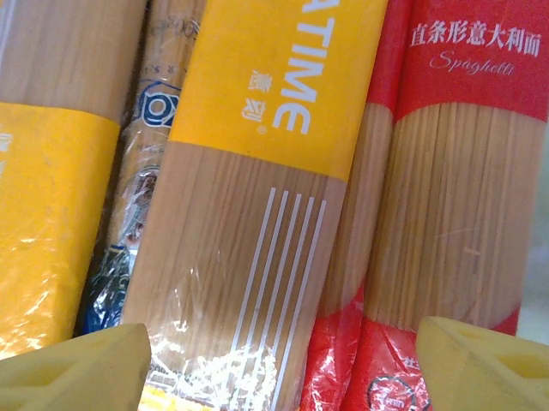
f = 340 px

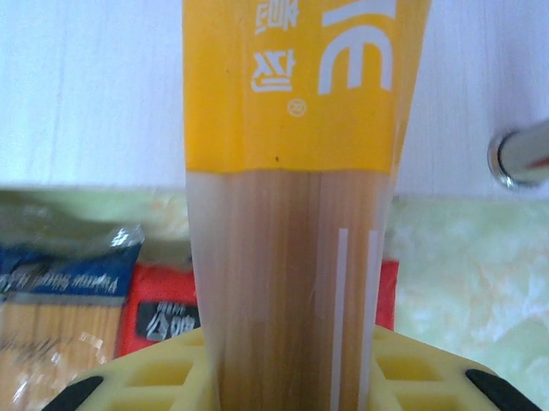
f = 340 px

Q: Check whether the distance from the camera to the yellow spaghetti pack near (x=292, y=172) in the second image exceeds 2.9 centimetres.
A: Yes.
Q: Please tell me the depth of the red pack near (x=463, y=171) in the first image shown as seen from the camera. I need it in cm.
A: Maybe 15.6 centimetres.
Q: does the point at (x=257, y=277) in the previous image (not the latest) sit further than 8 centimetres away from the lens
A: Yes.
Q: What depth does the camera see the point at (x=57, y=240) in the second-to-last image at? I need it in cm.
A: The depth is 15.2 centimetres.
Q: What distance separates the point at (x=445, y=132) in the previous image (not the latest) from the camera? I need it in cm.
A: 16.0 centimetres, roughly.
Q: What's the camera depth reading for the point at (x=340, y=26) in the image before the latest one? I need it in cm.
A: It's 14.7 centimetres away.
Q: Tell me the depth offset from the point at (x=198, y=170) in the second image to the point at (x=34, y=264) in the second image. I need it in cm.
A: Depth difference is 8.8 centimetres.
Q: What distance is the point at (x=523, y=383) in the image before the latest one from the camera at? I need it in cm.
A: Roughly 5.9 centimetres.
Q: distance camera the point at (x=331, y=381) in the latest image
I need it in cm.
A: It's roughly 6.8 centimetres from the lens.
